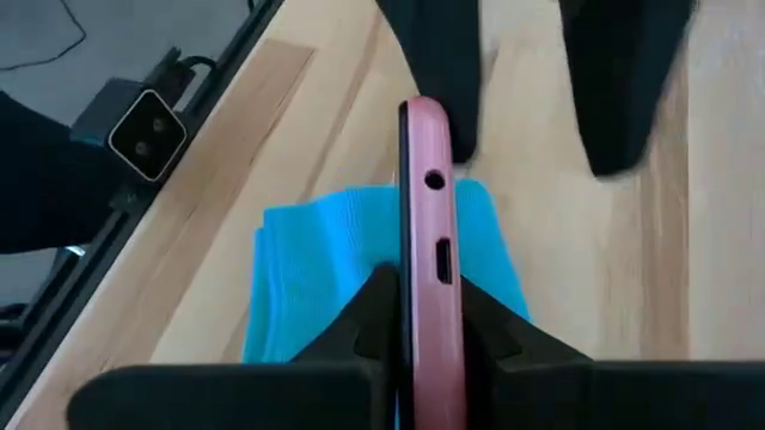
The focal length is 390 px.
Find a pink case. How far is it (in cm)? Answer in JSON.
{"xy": [427, 227], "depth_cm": 7.2}
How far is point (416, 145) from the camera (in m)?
0.078
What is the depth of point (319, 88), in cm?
26.6
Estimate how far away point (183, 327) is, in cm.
20.3
